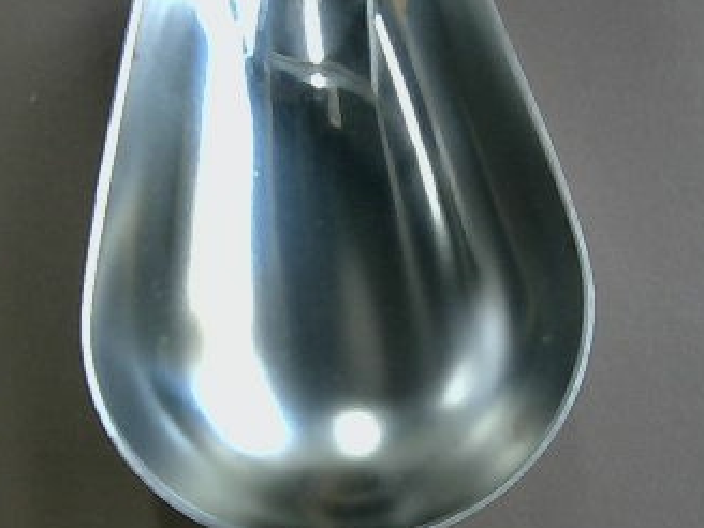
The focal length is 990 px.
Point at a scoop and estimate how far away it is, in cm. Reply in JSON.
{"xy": [338, 288], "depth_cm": 20.8}
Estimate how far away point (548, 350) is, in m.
0.190
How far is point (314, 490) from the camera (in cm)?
19.1
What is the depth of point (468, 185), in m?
0.206
